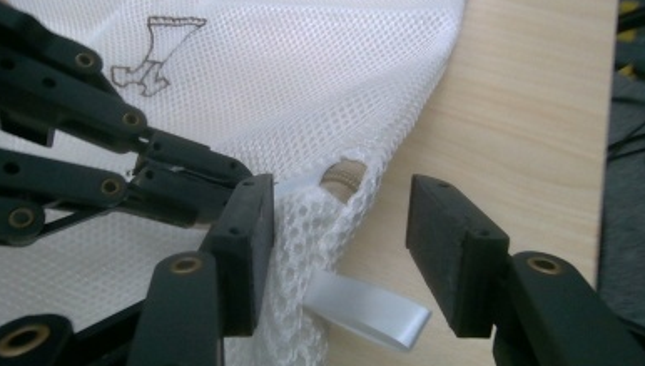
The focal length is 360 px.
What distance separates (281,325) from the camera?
9.7 cm

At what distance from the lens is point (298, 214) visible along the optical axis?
0.11 m

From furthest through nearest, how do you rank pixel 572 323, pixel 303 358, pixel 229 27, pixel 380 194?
pixel 229 27
pixel 380 194
pixel 303 358
pixel 572 323

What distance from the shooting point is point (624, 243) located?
0.85 m

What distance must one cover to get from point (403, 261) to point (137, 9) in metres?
0.27

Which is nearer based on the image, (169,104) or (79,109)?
(79,109)

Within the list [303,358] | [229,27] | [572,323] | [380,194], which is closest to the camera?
[572,323]

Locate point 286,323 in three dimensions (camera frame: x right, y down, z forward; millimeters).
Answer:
(-10, 38, 97)

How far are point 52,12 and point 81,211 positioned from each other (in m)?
0.28

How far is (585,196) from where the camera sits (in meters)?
0.20

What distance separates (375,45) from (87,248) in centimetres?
20.6

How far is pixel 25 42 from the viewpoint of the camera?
9.8cm

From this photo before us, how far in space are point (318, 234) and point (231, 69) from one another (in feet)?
0.55

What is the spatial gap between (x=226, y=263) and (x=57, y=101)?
0.08m

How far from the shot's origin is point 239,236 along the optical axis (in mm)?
69

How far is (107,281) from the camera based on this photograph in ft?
0.59

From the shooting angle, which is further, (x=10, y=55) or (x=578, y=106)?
(x=578, y=106)

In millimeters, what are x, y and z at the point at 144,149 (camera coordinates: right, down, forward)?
(-61, -11, 121)

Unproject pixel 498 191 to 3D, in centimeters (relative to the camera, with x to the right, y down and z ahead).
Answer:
(9.9, 0.5, 20.7)

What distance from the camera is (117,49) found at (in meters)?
0.25

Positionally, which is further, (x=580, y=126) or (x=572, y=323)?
(x=580, y=126)

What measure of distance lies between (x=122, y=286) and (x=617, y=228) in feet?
3.41

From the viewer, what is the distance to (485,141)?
8.68 inches
